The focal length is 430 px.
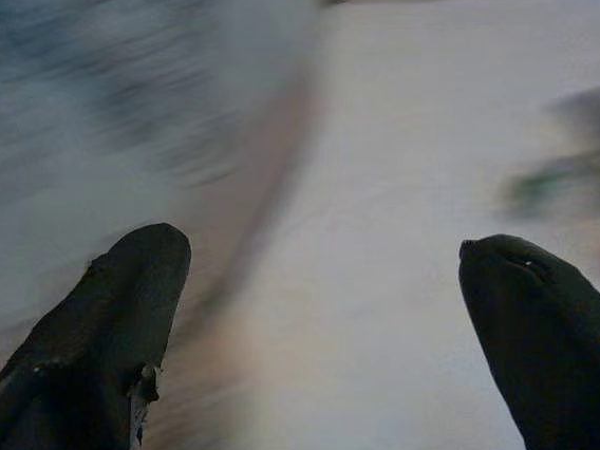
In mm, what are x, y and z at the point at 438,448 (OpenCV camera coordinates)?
(79, 127, 250)

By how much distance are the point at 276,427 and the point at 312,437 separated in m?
0.023

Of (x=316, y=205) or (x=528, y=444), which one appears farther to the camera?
(x=316, y=205)

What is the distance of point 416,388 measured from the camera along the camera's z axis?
0.273 meters

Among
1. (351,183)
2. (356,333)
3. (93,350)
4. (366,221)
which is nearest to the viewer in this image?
(93,350)

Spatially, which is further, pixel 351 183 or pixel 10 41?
pixel 351 183

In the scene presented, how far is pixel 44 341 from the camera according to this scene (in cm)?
6.1

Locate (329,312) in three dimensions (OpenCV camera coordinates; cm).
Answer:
(2.1, 6.4, 32.1)

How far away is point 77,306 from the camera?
6.6 cm

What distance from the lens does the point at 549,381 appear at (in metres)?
0.071

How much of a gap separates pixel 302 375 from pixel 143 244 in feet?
0.736

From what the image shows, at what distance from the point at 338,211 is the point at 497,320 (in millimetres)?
323

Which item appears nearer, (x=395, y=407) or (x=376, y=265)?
(x=395, y=407)

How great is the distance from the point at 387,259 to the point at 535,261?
0.277 meters

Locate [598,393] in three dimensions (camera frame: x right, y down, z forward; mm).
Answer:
(41, 23, 62)

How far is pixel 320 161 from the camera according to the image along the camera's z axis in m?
0.482

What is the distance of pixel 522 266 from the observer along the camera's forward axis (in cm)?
8.1

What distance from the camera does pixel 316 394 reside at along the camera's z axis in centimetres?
27.8

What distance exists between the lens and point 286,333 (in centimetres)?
31.1

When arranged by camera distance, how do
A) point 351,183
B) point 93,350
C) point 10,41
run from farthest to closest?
point 351,183 > point 10,41 > point 93,350

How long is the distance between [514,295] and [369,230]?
305 millimetres

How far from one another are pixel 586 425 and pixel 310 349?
246 mm

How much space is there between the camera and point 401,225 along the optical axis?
1.261 ft
